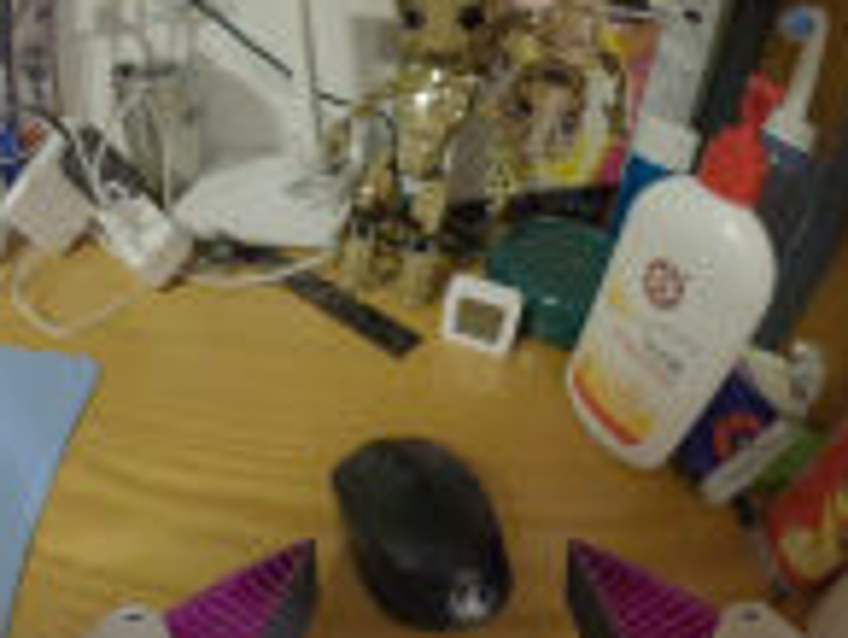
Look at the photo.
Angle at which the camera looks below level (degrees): 40
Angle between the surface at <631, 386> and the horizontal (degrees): 89
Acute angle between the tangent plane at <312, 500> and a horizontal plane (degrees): 0
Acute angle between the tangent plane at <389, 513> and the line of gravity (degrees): 74
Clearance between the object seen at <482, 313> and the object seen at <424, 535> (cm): 9.8
